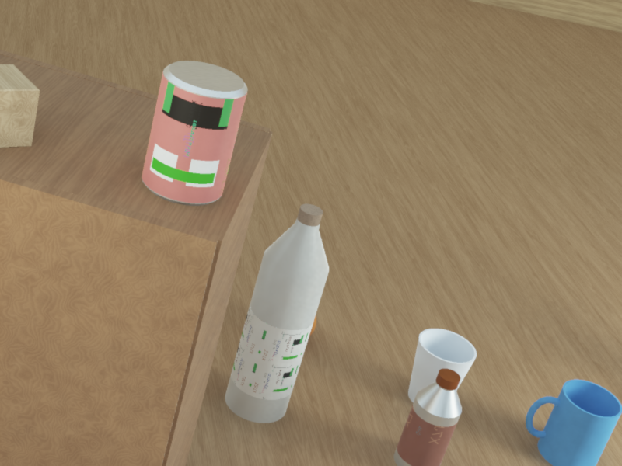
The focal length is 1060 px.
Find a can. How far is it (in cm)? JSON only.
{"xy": [193, 132], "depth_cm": 89.7}
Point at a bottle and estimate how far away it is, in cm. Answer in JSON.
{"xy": [431, 422], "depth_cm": 139.2}
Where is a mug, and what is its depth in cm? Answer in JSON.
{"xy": [576, 426], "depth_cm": 149.9}
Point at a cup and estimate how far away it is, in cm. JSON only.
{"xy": [444, 349], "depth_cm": 160.8}
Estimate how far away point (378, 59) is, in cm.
308.9
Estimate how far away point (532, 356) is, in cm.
180.0
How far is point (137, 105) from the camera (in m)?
1.106
